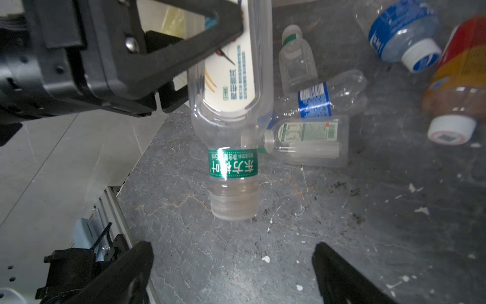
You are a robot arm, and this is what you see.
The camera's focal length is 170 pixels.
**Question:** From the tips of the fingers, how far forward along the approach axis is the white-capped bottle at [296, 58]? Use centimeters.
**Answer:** 27.4

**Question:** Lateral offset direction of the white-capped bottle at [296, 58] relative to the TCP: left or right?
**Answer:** right

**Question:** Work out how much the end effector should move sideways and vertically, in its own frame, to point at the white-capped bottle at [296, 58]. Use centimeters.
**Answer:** 11.6 right; 9.1 up

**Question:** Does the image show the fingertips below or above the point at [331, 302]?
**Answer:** above

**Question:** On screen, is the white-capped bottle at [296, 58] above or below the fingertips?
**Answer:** above

